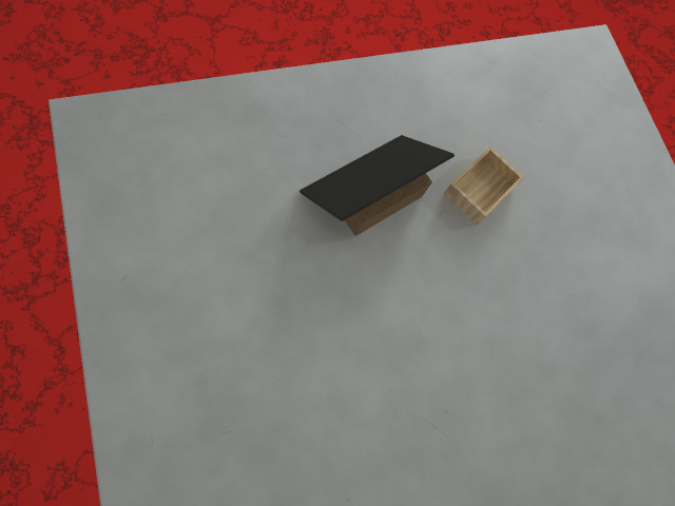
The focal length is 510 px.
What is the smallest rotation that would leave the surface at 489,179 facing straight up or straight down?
0°
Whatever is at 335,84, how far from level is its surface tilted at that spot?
0°
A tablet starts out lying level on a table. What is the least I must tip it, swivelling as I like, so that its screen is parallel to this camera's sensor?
19°
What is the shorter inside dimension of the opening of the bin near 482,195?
4.5 cm
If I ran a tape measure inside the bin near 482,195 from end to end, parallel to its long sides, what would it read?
6.3 cm
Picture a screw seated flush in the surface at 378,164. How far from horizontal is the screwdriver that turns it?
47°
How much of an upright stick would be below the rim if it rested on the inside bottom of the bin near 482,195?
2.2 cm
